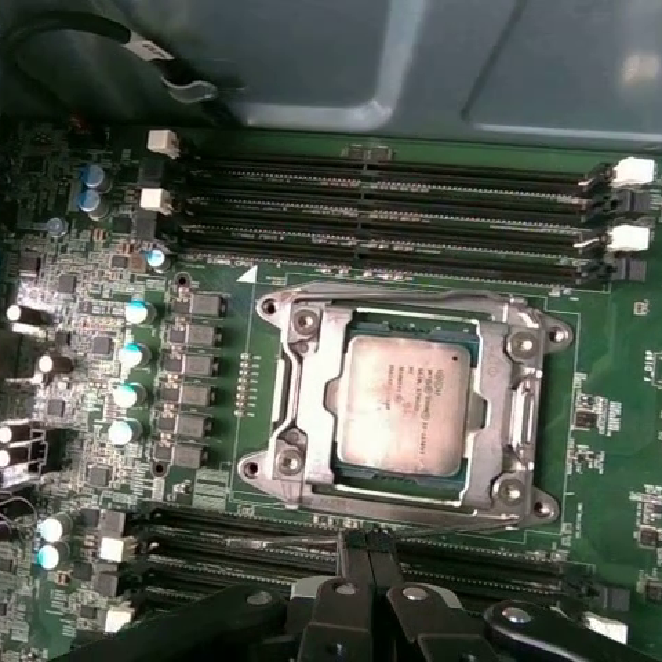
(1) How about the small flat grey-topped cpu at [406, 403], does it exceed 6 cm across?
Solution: No.
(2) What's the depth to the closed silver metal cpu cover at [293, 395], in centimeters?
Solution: Approximately 17.9 cm.
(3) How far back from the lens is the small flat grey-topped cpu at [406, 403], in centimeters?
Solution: Approximately 17.2 cm.
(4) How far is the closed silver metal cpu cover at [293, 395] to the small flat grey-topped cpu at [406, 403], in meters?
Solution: Approximately 0.036 m.
